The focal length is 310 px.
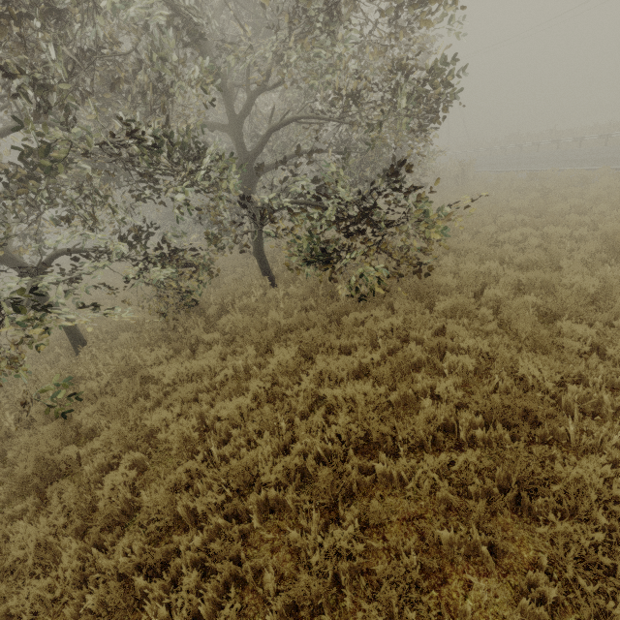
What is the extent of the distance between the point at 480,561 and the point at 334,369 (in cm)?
308

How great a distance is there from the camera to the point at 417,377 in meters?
5.36

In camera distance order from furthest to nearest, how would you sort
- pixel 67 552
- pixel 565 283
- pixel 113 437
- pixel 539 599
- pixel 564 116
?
pixel 564 116, pixel 565 283, pixel 113 437, pixel 67 552, pixel 539 599

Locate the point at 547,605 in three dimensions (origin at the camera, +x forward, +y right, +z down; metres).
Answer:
(2.72, 2.09, 2.60)

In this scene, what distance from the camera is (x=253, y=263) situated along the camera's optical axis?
13.7 meters

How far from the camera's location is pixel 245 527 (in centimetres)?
382

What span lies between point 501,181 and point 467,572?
20802mm

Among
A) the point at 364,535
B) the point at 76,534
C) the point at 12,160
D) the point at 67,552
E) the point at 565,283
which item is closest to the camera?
the point at 364,535

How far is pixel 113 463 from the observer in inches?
205

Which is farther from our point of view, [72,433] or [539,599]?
[72,433]

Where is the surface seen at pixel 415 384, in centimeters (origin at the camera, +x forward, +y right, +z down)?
(516, 175, 123)

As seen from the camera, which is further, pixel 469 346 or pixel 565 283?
pixel 565 283

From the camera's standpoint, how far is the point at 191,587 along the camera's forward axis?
3.16 m

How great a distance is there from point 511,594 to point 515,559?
32 centimetres

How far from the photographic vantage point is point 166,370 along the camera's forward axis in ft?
21.7

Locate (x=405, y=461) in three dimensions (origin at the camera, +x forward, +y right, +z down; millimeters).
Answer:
(3771, 1161, 1844)

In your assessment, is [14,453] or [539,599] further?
[14,453]

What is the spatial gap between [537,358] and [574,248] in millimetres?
5931

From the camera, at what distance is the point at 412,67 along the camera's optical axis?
599 cm

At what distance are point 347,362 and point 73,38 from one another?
6925 millimetres

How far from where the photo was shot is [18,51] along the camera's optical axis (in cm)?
430

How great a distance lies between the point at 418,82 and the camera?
698 cm

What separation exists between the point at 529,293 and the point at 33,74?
32.5 feet
